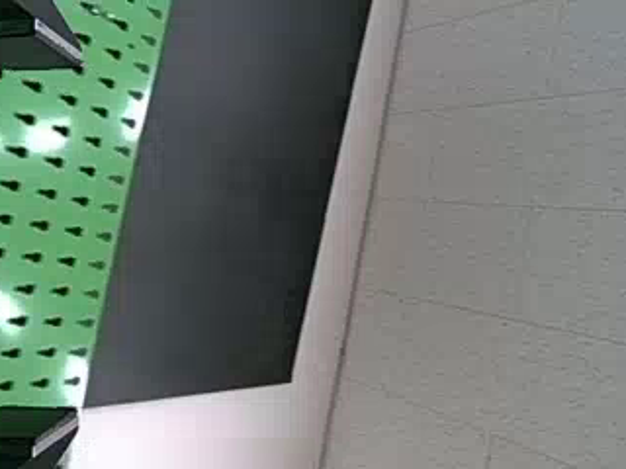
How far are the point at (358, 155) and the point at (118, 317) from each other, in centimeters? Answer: The distance is about 87.2 cm.
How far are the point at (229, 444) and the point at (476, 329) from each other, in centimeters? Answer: The distance is about 71.1 cm.
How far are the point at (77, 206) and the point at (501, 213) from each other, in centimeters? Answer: The distance is about 101.0 cm.
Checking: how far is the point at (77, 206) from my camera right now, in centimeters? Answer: About 65.3 cm.
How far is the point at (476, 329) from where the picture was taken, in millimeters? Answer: 1145 mm from the camera.
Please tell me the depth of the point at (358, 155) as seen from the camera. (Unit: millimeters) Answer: Looks like 1359 mm.
